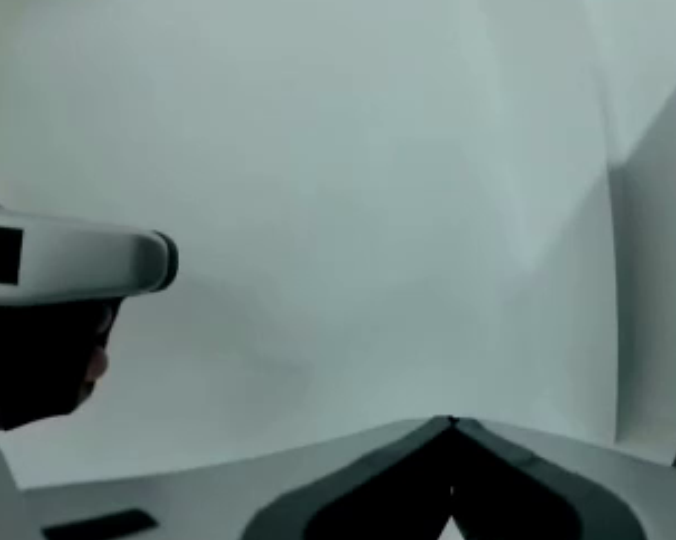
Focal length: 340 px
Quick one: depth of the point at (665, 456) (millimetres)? 328 mm
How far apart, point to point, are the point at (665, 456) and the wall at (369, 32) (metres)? 0.751 m
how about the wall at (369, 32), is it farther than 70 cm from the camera no
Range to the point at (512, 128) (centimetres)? 40.8 cm
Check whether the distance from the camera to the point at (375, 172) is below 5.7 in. no
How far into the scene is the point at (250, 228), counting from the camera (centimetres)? 31.7 cm
